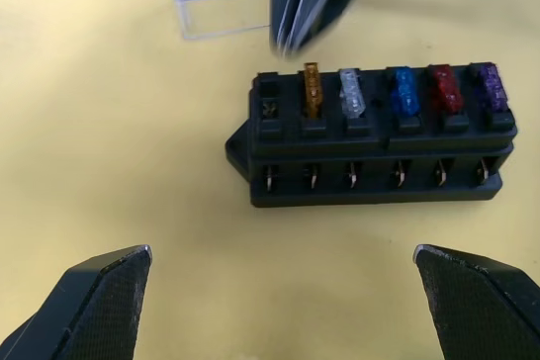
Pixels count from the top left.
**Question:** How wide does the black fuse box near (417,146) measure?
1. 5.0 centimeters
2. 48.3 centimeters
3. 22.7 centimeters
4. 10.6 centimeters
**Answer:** 1. 5.0 centimeters

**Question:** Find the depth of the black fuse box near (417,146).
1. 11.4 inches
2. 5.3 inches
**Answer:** 2. 5.3 inches

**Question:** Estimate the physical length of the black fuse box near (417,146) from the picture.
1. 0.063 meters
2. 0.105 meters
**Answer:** 2. 0.105 meters

